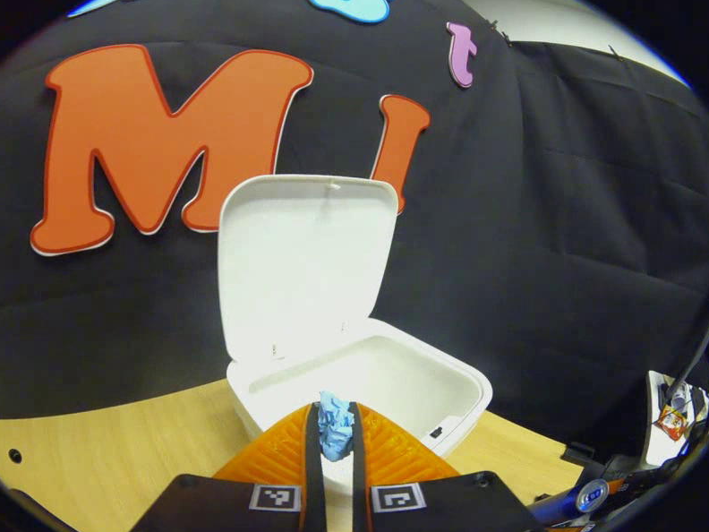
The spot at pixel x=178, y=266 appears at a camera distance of 34.7 centimeters.
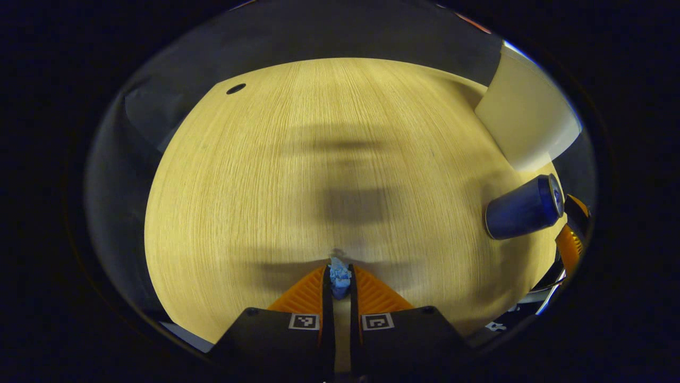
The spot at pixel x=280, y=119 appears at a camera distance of 23.0 centimeters.
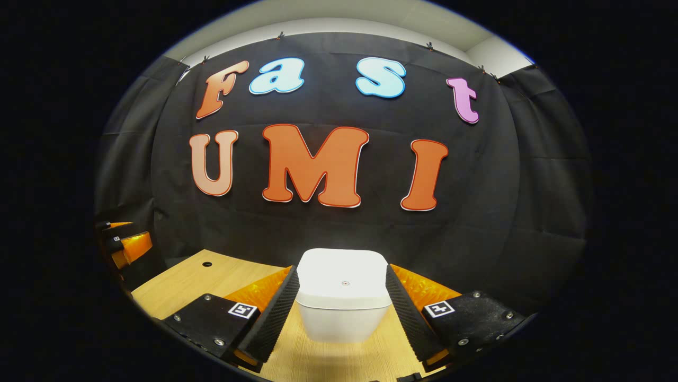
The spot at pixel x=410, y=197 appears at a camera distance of 59.6 centimeters.
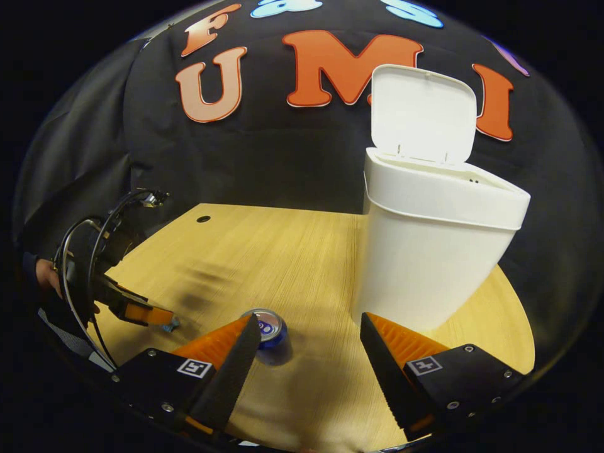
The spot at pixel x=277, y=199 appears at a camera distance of 70.0 centimeters.
